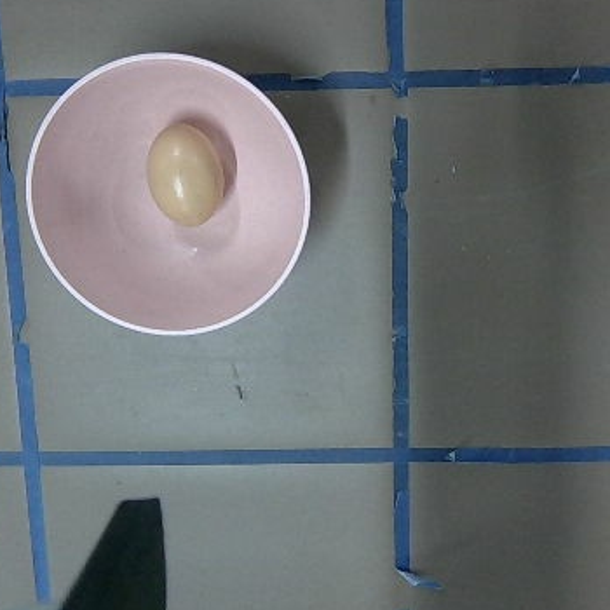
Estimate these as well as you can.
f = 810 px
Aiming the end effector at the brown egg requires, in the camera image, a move up.
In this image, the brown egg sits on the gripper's left.
